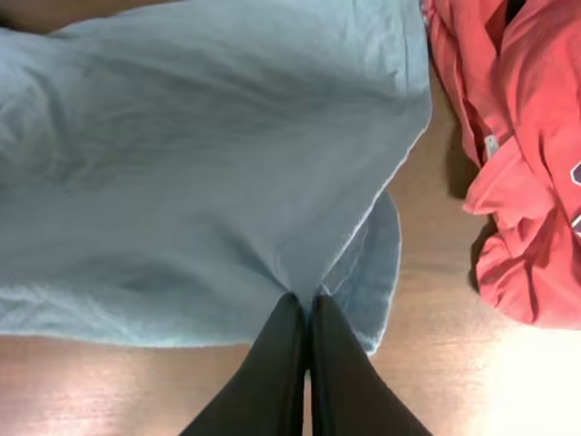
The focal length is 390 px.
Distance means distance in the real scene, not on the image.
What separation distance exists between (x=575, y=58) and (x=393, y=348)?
30.9 cm

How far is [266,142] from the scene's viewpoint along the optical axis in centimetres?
41.7

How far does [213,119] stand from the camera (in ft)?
1.42

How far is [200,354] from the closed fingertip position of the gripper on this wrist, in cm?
40.6

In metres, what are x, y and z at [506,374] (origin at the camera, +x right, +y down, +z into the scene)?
(0.222, 0.161, 0.392)

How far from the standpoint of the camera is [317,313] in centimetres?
8.9

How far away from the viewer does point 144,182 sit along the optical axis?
1.462 ft

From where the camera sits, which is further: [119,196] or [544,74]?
[119,196]

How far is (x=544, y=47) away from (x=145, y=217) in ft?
1.34

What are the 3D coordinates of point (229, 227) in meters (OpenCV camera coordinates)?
(-0.064, 0.010, 0.418)

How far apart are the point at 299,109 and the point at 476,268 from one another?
0.24m

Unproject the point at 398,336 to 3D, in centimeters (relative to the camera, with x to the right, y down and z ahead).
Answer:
(11.6, 12.5, 41.3)

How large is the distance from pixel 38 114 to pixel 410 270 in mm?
465

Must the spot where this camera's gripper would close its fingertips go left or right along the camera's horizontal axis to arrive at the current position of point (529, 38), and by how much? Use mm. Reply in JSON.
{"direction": "right", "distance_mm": 189}

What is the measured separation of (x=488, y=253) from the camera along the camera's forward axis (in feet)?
1.23

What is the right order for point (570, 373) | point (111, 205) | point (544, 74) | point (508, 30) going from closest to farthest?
point (544, 74) → point (508, 30) → point (570, 373) → point (111, 205)

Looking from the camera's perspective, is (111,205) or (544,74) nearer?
(544,74)

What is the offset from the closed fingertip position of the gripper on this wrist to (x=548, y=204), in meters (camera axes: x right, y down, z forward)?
(0.224, -0.047, 0.239)

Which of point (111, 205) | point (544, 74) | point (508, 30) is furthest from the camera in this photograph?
point (111, 205)

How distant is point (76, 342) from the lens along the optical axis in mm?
501

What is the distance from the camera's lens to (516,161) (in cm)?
33.0

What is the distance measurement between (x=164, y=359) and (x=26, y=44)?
40.2 cm

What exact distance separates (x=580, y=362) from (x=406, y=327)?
17.2 centimetres

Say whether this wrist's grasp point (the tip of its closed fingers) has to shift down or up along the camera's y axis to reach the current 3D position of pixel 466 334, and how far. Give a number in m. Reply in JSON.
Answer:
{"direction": "down", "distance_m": 0.086}

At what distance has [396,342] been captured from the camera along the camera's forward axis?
41.4 centimetres

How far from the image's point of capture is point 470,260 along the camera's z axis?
39.2 cm
